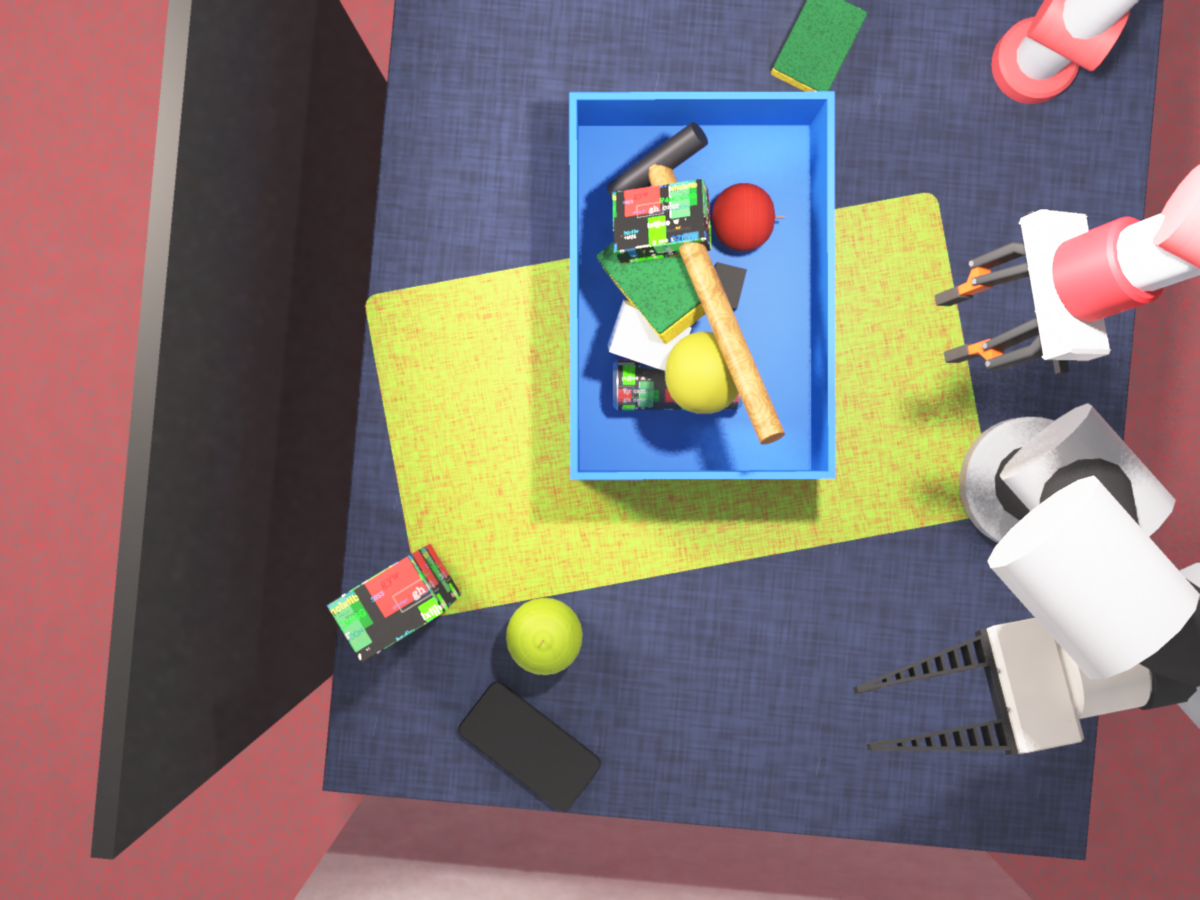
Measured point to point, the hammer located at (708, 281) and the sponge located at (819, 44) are 0.32 metres apart.
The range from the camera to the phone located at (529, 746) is 1.54 metres.
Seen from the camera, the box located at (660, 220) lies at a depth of 1.42 metres.
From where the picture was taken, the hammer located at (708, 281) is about 1.39 metres away.
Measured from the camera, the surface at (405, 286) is 1.55 metres away.
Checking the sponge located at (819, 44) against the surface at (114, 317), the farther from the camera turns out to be the surface at (114, 317).
